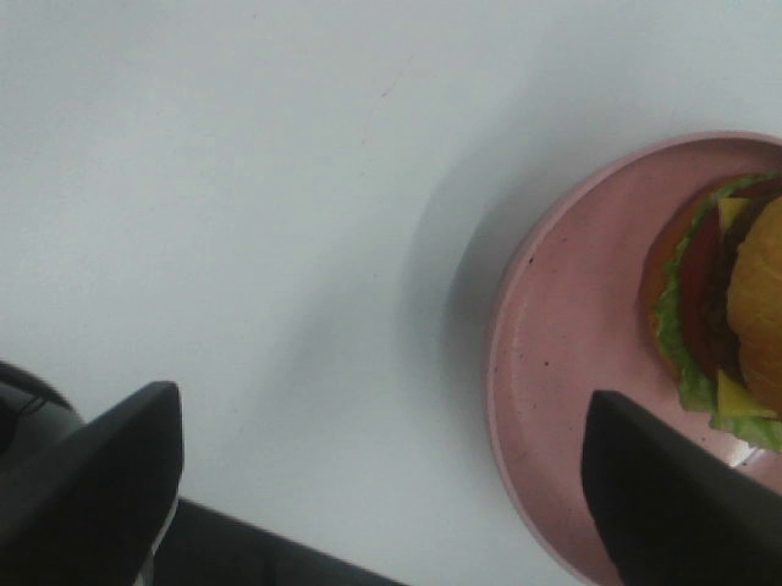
### Tell the distance of the fingers tips to the pink plate at [562, 368]. Give it in cm. Return JSON.
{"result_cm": 15.7}

### how much further forward from the fingertips to the burger at [727, 307]
Give it in cm. Return JSON.
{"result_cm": 11.0}

### Is the burger at [727, 307] leftward or rightward of the gripper? Return JSON.
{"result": "right"}

